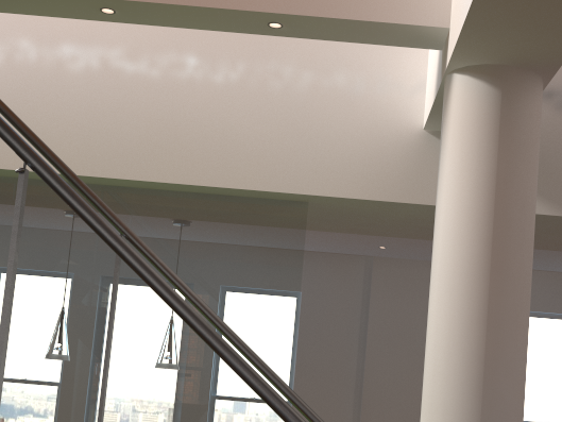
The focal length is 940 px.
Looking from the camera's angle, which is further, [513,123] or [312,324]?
[312,324]

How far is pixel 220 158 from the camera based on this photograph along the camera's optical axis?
152 inches

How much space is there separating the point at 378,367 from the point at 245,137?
476cm

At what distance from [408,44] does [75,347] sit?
1812 millimetres

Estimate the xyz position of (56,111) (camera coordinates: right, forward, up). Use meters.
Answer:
(-0.90, 3.92, 0.40)

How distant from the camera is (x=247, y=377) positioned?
1.61 meters

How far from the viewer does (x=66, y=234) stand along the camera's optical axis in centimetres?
398

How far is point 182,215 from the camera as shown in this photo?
3969 millimetres

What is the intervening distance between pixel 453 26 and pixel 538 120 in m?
0.41

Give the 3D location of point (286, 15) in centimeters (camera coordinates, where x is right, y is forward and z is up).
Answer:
(2, 316, 64)

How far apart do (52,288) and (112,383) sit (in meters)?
0.46

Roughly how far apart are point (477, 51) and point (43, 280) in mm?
2042

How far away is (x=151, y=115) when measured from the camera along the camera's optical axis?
3.90m

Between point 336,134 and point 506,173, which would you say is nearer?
point 506,173

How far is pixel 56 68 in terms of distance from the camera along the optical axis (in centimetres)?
395

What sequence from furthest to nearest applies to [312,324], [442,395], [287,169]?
[312,324] → [287,169] → [442,395]

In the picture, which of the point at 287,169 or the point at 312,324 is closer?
the point at 287,169

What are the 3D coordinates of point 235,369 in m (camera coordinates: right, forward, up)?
(-0.08, 1.62, -0.27)

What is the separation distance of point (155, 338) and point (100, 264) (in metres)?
0.39

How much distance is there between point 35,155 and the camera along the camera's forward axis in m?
1.71

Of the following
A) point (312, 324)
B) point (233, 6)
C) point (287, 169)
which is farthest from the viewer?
point (312, 324)

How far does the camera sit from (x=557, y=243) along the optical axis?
4.39 meters

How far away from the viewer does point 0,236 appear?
3.99 metres
